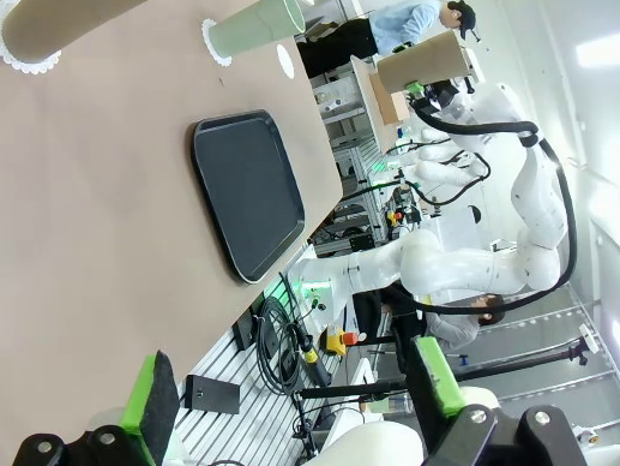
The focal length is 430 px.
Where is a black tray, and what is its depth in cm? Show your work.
Pixel: (238, 150)
Opposite edges: (225, 117), (275, 261)
Size in pixels = sqrt((275 - 225)**2 + (261 - 117)**2) = 152 px
True size ~ 26.3 cm
Distance = focal length * true size / size in pixels = 430 * 26.3 / 152 = 74.4 cm
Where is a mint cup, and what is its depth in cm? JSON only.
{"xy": [270, 21], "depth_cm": 67.1}
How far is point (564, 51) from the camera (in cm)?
289.0
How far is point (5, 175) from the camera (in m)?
0.332
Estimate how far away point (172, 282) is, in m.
0.514
